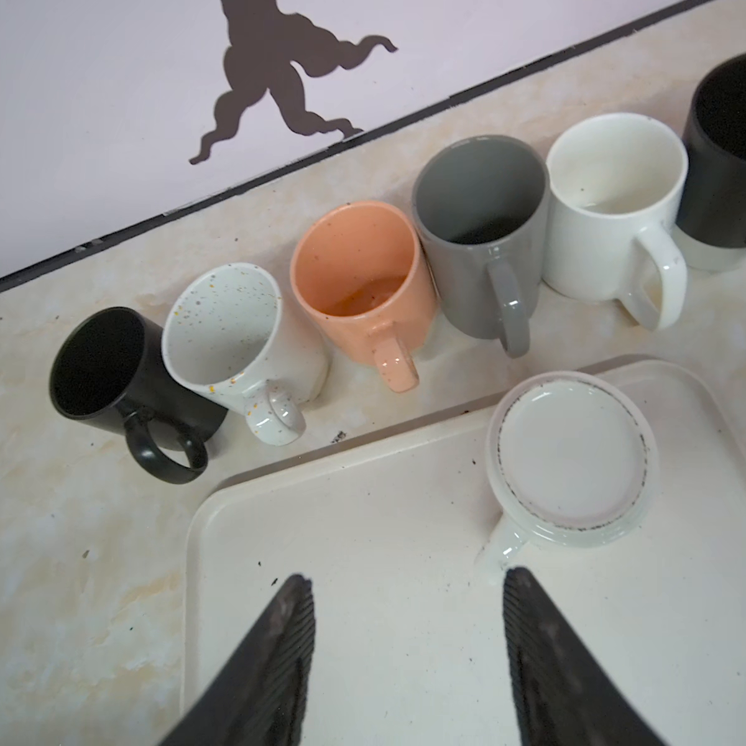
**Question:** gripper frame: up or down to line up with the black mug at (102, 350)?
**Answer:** Down

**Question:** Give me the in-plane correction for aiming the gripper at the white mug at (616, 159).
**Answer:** 14.7 cm to the right, then 7.1 cm up

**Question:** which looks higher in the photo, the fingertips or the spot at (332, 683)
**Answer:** The fingertips

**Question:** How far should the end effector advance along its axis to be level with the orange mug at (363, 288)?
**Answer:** Around 27.3 cm

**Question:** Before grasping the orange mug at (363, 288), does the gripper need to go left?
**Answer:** Yes

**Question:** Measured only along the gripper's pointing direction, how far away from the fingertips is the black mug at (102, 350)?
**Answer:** Around 23.2 cm

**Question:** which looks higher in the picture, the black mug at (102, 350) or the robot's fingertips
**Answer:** The black mug at (102, 350)

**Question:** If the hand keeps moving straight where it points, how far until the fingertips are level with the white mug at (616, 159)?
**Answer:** Around 24.6 cm

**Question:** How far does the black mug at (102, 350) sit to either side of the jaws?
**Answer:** 23.2 cm to the left

